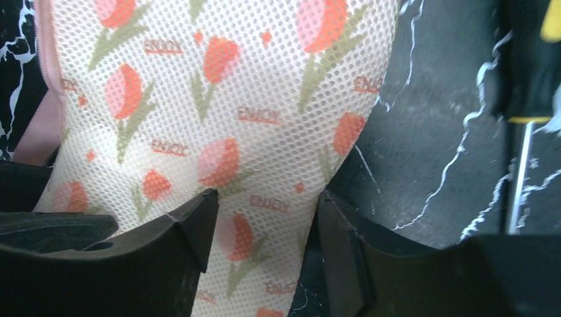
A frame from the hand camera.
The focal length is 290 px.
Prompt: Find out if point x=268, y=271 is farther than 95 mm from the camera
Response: yes

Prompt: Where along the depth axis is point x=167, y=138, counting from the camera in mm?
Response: Maybe 153 mm.

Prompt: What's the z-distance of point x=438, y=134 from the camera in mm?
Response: That's 150 mm.

